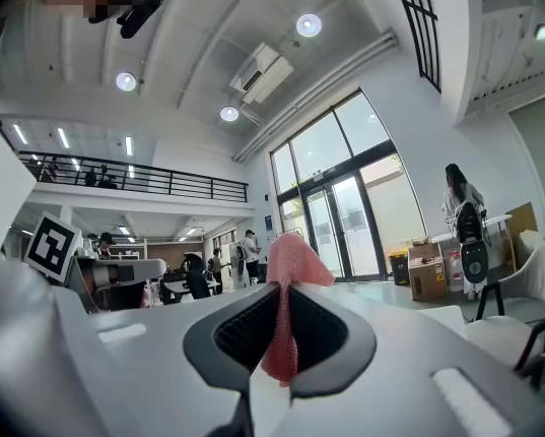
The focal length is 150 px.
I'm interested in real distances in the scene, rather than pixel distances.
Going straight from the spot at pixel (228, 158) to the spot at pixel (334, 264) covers 4.87 metres.
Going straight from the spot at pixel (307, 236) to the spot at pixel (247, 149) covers 3.56 metres.
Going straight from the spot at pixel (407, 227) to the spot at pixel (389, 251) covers 0.57 metres.
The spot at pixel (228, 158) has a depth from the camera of 5.31 metres.
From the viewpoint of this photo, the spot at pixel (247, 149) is 5.06 metres away.
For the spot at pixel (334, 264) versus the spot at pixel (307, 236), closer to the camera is the spot at pixel (334, 264).
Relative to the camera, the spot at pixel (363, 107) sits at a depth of 2.64 metres.
